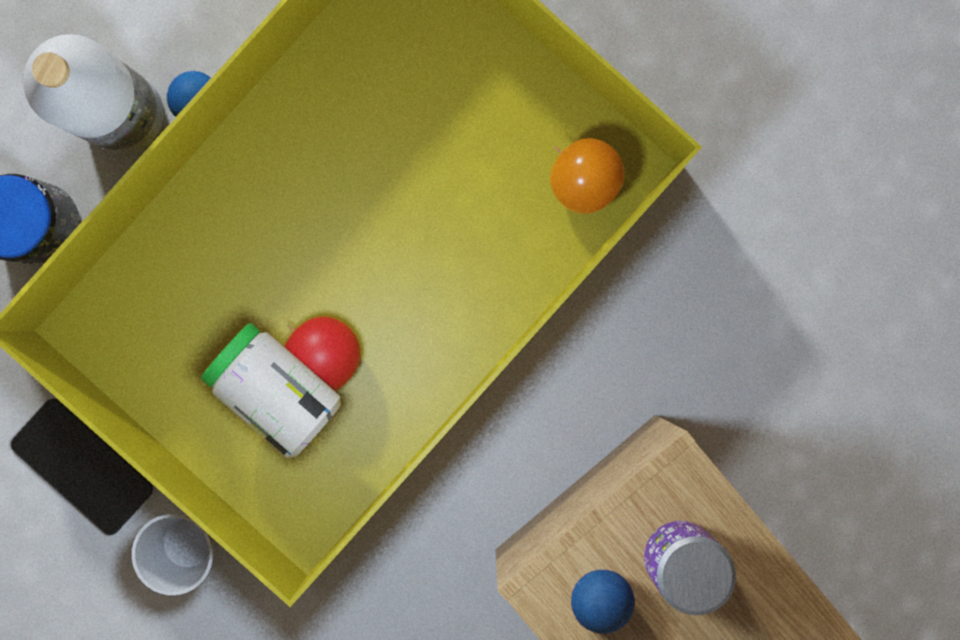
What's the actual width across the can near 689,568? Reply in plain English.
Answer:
Measured across, the can near 689,568 comes to 6 centimetres.
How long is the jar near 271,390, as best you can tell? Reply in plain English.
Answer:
Measured along its longest side, the jar near 271,390 is about 12 centimetres.
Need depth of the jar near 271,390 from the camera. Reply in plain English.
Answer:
In camera coordinates, the jar near 271,390 has a depth of 167 centimetres.
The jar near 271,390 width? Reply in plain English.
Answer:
For the jar near 271,390, the width is 8 centimetres.
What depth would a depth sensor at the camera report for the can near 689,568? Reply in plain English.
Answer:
In this image, the depth of the can near 689,568 is roughly 141 centimetres.
